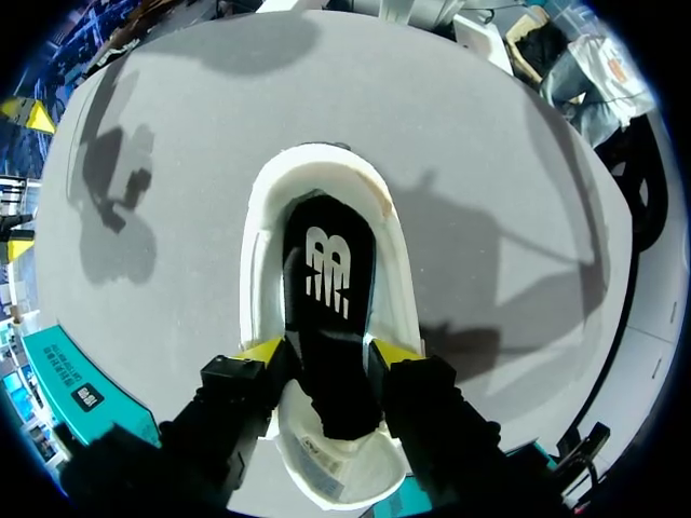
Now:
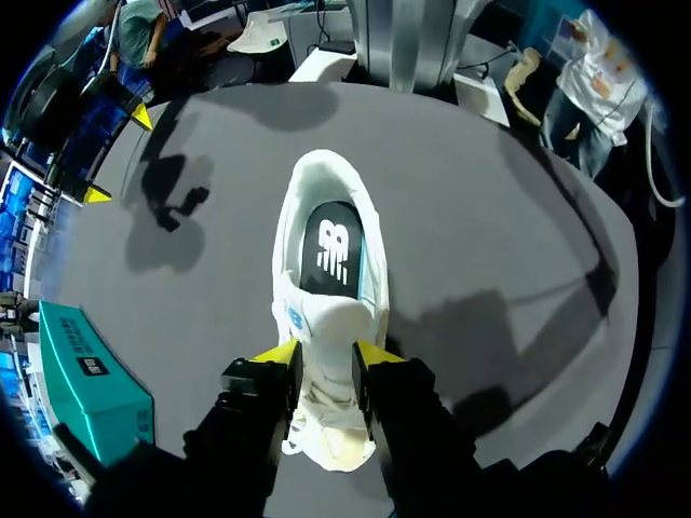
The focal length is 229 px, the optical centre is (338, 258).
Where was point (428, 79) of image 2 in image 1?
[426, 14]
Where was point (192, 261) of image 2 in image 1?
[149, 270]
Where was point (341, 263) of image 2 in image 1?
[340, 292]
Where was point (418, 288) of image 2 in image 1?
[430, 293]
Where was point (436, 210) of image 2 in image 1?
[456, 191]
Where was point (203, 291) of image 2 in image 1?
[169, 307]
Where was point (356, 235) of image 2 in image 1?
[362, 247]
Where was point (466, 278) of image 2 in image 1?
[483, 278]
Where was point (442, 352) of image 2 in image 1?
[449, 358]
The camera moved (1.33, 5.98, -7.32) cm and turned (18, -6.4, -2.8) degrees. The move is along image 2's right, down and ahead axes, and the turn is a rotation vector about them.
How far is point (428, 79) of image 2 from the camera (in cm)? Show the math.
Match in image 1: (426, 14)
Lens distortion: too large to triangulate
Depth by eye ≈ 49.7 cm
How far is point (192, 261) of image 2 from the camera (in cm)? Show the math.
Match in image 1: (149, 270)
Lens distortion: too large to triangulate
Depth by eye ≈ 26.8 cm
